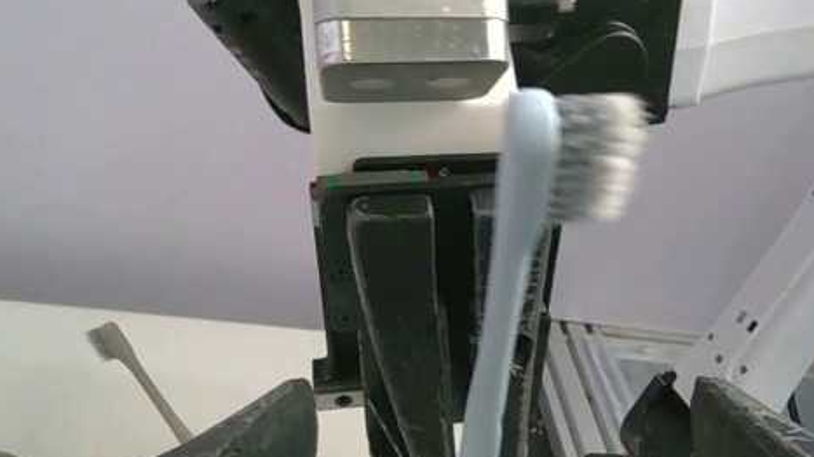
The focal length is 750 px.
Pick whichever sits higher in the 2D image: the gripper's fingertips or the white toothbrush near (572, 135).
the white toothbrush near (572, 135)
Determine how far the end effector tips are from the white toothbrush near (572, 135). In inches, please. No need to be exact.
3 inches
